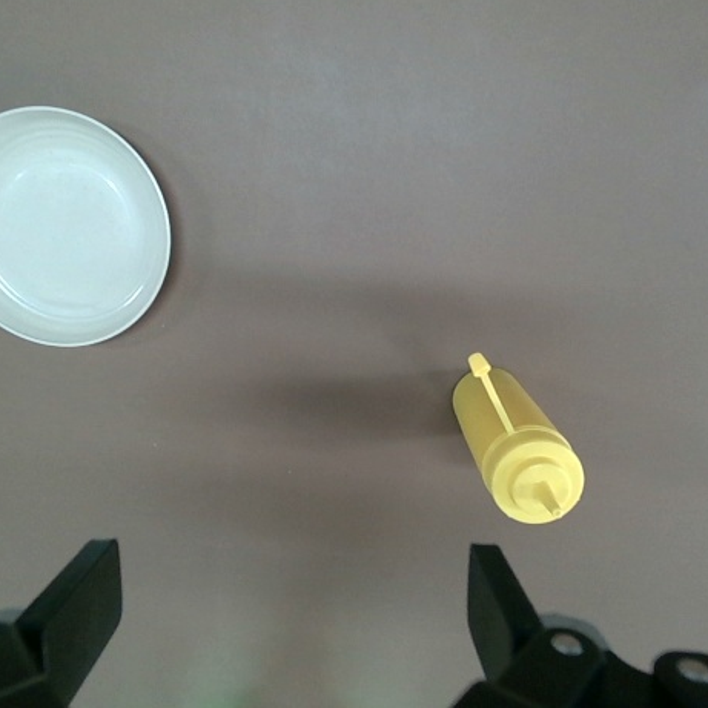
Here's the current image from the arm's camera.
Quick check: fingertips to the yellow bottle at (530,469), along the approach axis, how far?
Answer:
approx. 0.217 metres
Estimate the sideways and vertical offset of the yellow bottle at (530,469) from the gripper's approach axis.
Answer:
right: 0.138 metres, down: 0.049 metres
